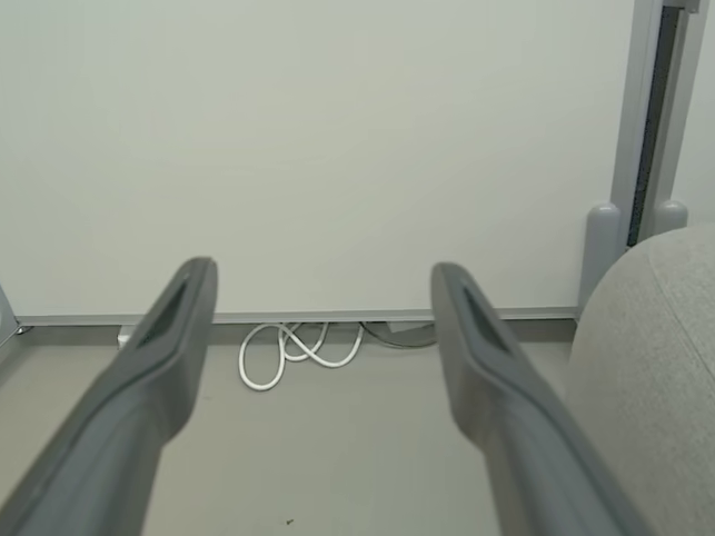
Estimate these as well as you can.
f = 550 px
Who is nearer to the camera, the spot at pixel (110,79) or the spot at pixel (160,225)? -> the spot at pixel (110,79)
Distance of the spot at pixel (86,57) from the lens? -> around 0.672 meters
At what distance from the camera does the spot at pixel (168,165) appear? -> around 0.742 meters
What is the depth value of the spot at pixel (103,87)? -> around 0.691 meters
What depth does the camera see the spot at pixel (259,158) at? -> around 0.725 meters
